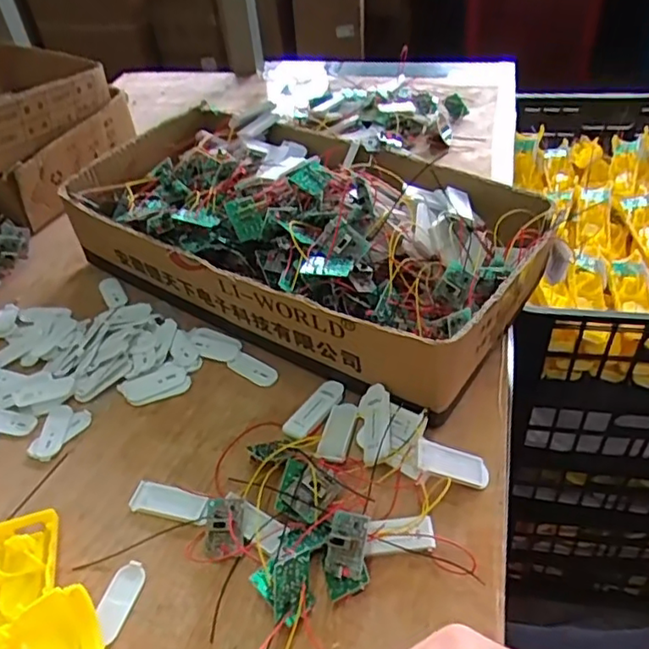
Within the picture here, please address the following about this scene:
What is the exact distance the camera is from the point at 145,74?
1028mm

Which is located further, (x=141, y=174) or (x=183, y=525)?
(x=141, y=174)

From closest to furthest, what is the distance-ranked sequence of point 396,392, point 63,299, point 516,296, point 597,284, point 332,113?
1. point 396,392
2. point 516,296
3. point 63,299
4. point 597,284
5. point 332,113

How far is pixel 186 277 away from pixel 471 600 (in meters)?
0.321

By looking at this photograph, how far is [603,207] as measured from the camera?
2.724ft

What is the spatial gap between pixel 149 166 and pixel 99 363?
25.2 centimetres

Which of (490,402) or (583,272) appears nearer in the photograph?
(490,402)

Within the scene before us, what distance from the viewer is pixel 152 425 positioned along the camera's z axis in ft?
1.509

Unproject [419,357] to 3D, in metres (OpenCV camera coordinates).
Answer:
(0.062, 0.022, 0.393)

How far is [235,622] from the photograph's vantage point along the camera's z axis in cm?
34.7

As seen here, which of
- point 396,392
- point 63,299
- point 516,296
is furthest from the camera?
point 63,299

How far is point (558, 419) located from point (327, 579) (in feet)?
1.658

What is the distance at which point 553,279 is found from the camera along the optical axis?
55.1 cm

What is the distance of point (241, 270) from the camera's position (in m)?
0.494

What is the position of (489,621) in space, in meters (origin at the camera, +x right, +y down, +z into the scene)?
(0.093, 0.168, 0.340)

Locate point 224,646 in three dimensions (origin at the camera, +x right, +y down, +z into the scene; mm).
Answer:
(-56, 181, 338)

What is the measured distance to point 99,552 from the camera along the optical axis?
0.386 meters

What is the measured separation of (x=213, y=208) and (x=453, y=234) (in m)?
0.207

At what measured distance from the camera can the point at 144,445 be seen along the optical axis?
0.448 m

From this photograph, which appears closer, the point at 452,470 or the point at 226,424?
the point at 452,470

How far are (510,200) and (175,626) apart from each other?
16.47 inches

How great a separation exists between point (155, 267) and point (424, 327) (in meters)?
0.239

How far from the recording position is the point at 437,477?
1.269ft
